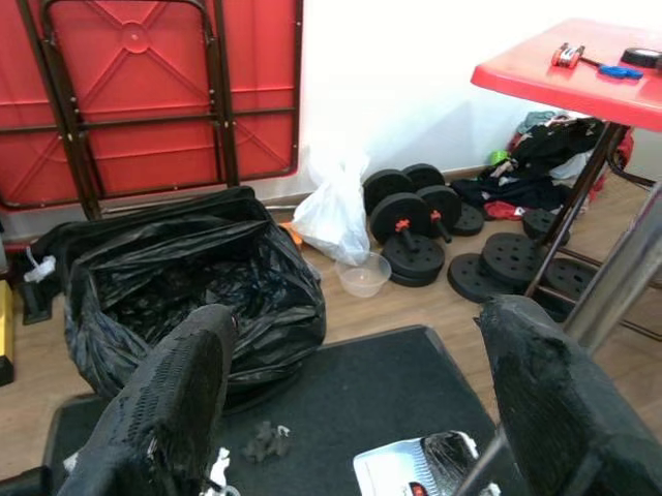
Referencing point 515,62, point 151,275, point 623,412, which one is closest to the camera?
point 623,412

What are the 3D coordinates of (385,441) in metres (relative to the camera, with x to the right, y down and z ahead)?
(0.108, 0.418, 0.891)

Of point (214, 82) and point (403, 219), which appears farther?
point (403, 219)

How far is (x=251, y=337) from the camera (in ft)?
2.788

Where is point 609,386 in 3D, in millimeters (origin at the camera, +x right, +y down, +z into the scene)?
(44, 23, 67)

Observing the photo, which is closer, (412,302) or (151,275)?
(151,275)

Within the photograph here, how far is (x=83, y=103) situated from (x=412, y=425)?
1102 millimetres

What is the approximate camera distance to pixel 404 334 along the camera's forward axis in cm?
113.2

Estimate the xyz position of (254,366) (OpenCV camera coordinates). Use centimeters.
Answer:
(-16.6, 25.0, 86.9)

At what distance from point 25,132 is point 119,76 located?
26.7 centimetres

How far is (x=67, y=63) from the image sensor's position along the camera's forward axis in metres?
0.974

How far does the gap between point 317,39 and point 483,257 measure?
2.728 ft

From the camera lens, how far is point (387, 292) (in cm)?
126.6

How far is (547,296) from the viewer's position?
118.5 centimetres

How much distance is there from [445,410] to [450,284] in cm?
44.9

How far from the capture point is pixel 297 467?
0.835 metres

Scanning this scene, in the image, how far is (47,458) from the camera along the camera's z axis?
0.828 metres

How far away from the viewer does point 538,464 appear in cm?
7.3

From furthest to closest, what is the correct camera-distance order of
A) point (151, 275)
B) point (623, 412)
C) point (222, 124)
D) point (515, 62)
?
point (222, 124) > point (151, 275) > point (515, 62) > point (623, 412)

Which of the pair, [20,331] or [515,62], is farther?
[20,331]

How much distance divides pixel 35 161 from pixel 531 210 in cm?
161.8

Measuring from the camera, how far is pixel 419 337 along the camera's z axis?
1.126 metres

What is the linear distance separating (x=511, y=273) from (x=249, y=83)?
952mm
